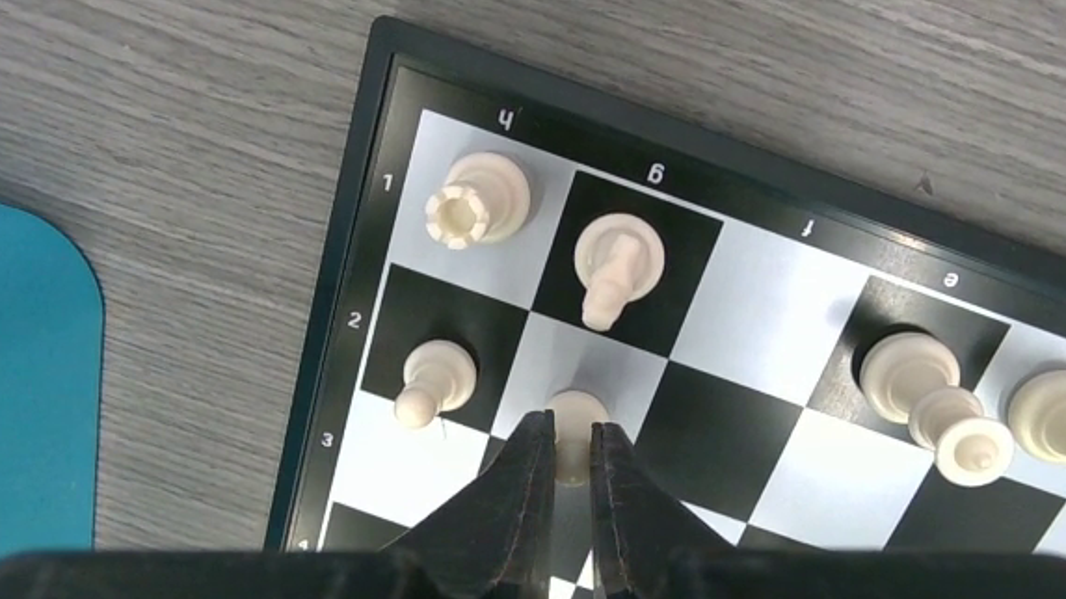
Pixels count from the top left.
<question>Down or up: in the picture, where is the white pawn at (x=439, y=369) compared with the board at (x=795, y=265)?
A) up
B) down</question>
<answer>B) down</answer>
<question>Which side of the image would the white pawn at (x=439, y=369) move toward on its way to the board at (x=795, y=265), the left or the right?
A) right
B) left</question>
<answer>A) right</answer>
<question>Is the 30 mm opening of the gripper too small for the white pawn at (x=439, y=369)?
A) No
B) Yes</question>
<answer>A) No</answer>
